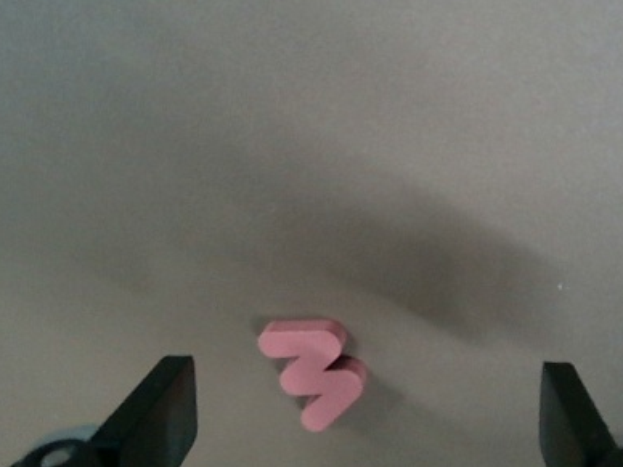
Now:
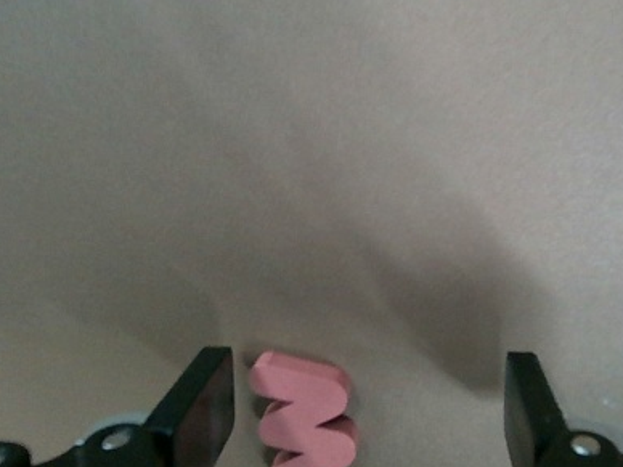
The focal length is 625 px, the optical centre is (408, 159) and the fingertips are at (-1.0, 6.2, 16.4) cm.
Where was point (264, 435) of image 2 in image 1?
[284, 385]
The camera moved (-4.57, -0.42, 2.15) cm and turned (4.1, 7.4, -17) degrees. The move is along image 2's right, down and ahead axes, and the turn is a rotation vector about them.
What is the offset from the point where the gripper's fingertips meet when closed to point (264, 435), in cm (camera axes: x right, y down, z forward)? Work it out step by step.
In image 1: (284, 385)
Lens distortion: small
Corrected for the turn = (284, 385) rotated by (-4.1, -7.4, 17) degrees = (121, 385)
Disparity in x = 121 - 264 = -143 px
Pixels from centre = 121 - 408 = -287 px
Depth = (focal length · move right - pixels from centre · move ahead) / disparity = (625 · (-4.57) - (-287) · 2.15) / (-143) = (-2856.25 - (-617.05)) / (-143) = -2239.2 / (-143) = 15.7 cm
Right of the camera = (x - centre x) · depth / focal length = (264 - 408) · 15.7 / 625 = -3.6 cm
Down from the camera = (y - centre y) · depth / focal length = (435 - 159) · 15.7 / 625 = 6.9 cm
From the fingertips = (right, down, depth) - fingertips = (-3.6, 6.9, 15.7) - (-1.0, 6.2, 16.4) = (-2.6, 0.7, -0.7) cm
Between the fingers? maybe
